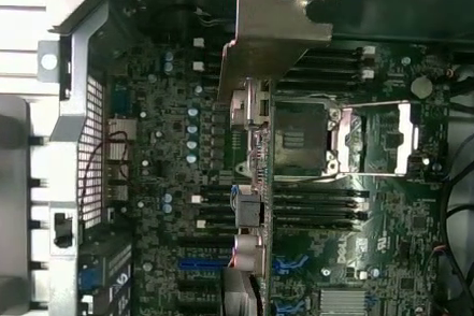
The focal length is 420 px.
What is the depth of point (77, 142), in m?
0.233
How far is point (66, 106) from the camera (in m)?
0.244
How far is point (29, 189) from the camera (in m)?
0.399
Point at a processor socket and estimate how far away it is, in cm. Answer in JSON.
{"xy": [307, 142], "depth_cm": 38.1}
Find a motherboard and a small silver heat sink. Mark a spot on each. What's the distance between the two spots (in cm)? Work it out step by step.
Motherboard: at (169, 214), depth ≈ 38.5 cm
Small silver heat sink: at (342, 315), depth ≈ 39.2 cm
Offset across the image ≈ 18.5 cm
Depth offset = 39.2 − 38.5 = 0.7 cm
Straight-line distance = √(offset across the image² + depth offset²) = √(18.5² + 0.7²) = 18.5 cm
